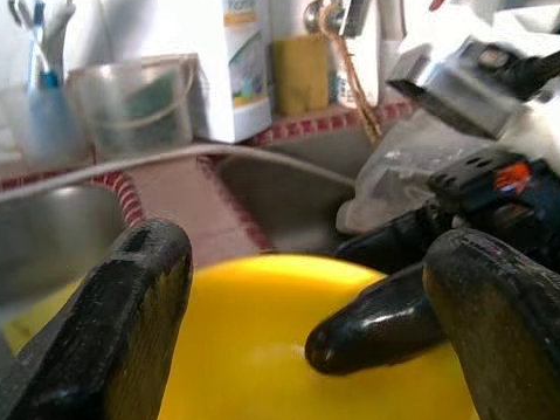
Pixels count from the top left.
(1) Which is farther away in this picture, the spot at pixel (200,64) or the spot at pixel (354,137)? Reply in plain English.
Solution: The spot at pixel (354,137) is deeper.
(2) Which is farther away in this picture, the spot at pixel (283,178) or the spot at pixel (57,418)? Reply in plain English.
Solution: The spot at pixel (283,178) is deeper.
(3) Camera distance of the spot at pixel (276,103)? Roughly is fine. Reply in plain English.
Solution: About 0.59 m.
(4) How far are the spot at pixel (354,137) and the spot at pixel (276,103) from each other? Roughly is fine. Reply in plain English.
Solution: They're about 0.11 m apart.
